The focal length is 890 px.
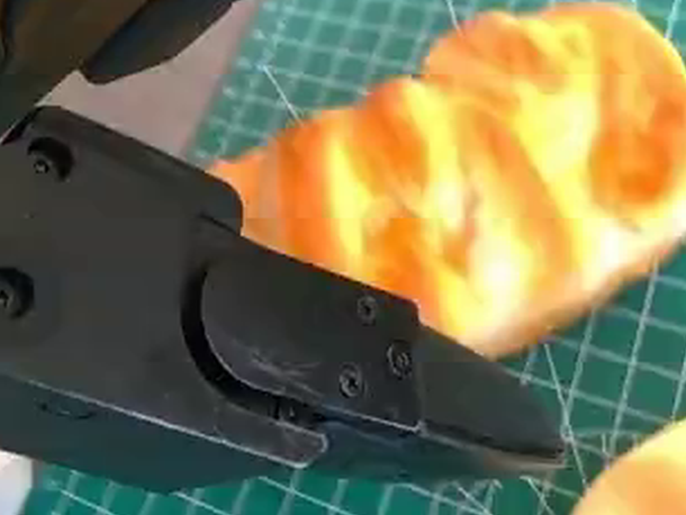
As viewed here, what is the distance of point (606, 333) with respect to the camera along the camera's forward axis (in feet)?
0.621

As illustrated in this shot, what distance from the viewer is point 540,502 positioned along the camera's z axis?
180 millimetres

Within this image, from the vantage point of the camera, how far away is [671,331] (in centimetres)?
18.7

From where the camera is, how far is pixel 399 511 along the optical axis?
0.185 m

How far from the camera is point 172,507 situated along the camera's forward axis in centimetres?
19.5

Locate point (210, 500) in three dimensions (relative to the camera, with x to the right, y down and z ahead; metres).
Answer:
(-0.029, 0.051, 0.194)

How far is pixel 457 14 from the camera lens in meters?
0.225

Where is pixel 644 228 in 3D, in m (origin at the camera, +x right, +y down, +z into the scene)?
(0.056, -0.006, 0.169)

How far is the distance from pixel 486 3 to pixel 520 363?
9.3 cm

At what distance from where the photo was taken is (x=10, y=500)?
0.662 feet

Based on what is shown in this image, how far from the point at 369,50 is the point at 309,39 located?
18 millimetres

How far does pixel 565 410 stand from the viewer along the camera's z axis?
0.609ft

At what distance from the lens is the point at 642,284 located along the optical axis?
7.53 inches

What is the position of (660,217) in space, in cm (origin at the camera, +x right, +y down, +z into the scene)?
(5.9, -0.8, 16.9)
